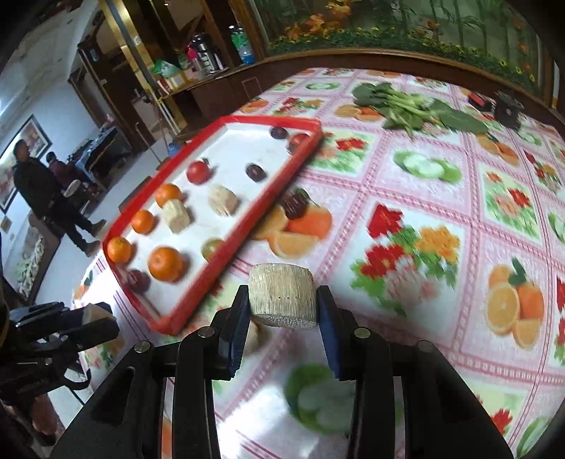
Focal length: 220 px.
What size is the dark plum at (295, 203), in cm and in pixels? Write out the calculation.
Actual size ≈ 2.8 cm
Edge pixels: (290, 191), (302, 216)
Size in pixels = √((302 − 290)² + (216 − 191)²) = 28 px
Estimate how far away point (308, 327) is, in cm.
10.9
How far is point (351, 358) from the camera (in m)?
0.07
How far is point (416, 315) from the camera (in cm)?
12.5
